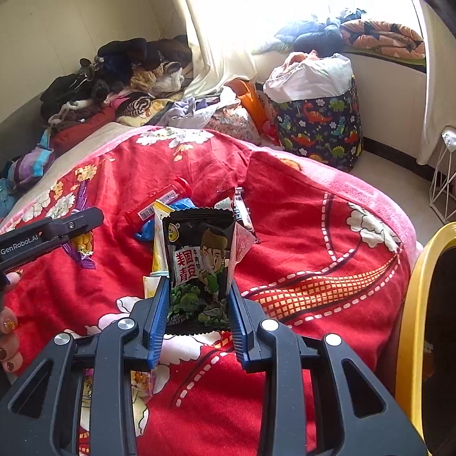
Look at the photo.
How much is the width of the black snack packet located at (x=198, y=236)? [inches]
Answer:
About 1.4in across.
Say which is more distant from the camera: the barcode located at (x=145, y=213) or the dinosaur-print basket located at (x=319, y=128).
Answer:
I'd go with the dinosaur-print basket.
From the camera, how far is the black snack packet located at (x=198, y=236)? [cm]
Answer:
I'd estimate 11.5cm.
